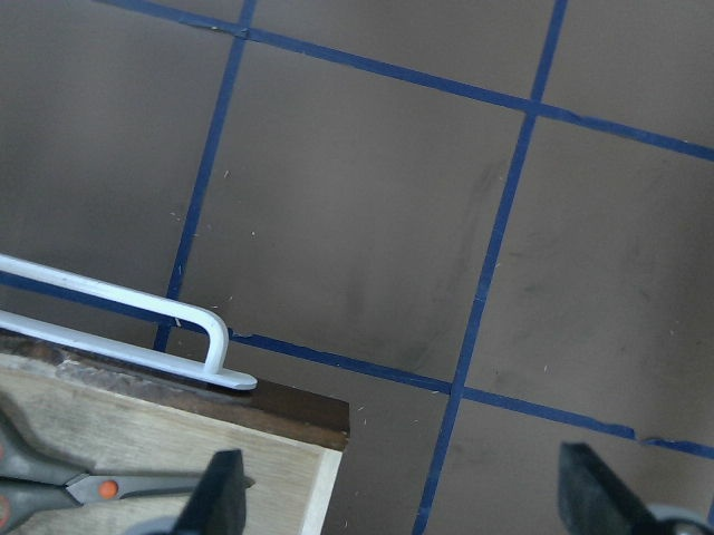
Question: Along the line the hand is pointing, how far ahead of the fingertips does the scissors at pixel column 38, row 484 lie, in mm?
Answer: 126 mm

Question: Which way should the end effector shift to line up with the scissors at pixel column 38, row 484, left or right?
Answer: left

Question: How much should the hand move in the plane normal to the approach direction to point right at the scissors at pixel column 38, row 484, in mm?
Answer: 197 mm to the left, then 80 mm down

